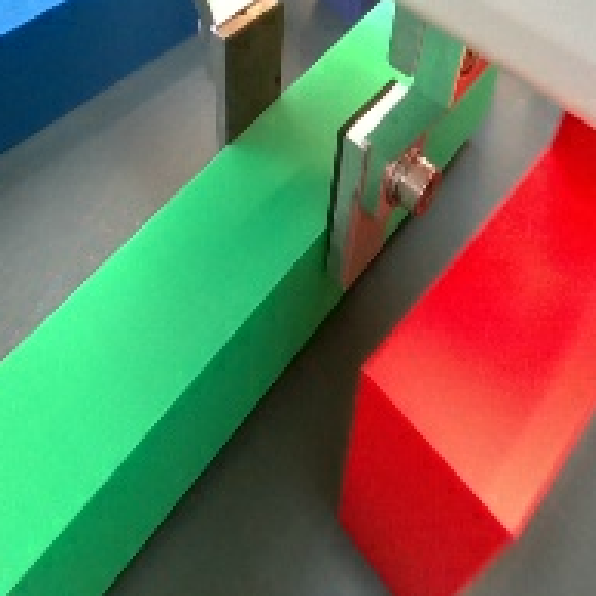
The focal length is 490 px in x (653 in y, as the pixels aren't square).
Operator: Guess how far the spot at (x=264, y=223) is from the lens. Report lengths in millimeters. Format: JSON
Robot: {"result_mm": 144}
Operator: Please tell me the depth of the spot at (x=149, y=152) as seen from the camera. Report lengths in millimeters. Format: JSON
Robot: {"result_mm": 210}
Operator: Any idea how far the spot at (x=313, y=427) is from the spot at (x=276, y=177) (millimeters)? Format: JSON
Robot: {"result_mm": 60}
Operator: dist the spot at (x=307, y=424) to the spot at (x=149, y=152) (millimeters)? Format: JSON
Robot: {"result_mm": 118}
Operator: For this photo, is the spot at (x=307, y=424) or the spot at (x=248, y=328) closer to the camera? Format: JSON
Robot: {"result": "spot at (x=248, y=328)"}
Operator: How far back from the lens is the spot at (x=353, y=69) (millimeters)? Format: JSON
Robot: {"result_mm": 179}
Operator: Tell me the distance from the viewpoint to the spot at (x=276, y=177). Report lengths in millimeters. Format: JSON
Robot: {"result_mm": 153}
